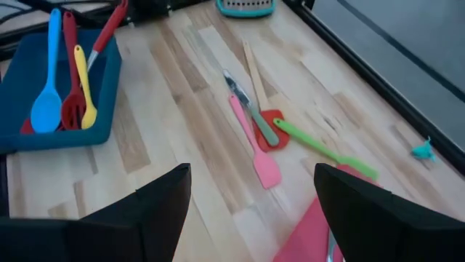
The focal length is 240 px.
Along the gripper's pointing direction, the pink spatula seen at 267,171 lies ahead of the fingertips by twenty-seven centimetres.
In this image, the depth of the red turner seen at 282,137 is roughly forty-five centimetres.
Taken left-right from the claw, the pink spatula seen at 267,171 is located five centimetres right.
